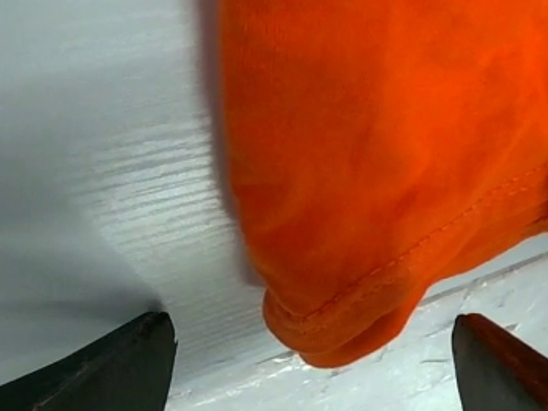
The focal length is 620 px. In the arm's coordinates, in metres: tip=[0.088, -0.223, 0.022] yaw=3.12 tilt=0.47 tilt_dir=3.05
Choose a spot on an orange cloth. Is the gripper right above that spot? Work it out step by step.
Orange cloth: at (476, 60)
Where the gripper would land: (309, 322)
Gap right in the picture ≈ 0.044 m
Gap up in the picture ≈ 0.054 m
Picture right, in the arm's axes = (cos(yaw), sin(yaw)) = (cos(3.12), sin(3.12)) = (-1.000, 0.022)
Picture up, in the arm's axes = (-sin(yaw), cos(yaw)) = (-0.022, -1.000)
Move = gap right × picture right + gap up × picture up = 0.044 × (-1.000, 0.022) + 0.054 × (-0.022, -1.000) = (-0.045, -0.053) m
Target = tip + move = (0.088, -0.223) + (-0.045, -0.053) = (0.043, -0.276) m
Length of the move = √((-0.045)² + (-0.053)²) = 0.070 m
Lined up (within 0.02 m)? 0.070 ≥ 0.02, so no
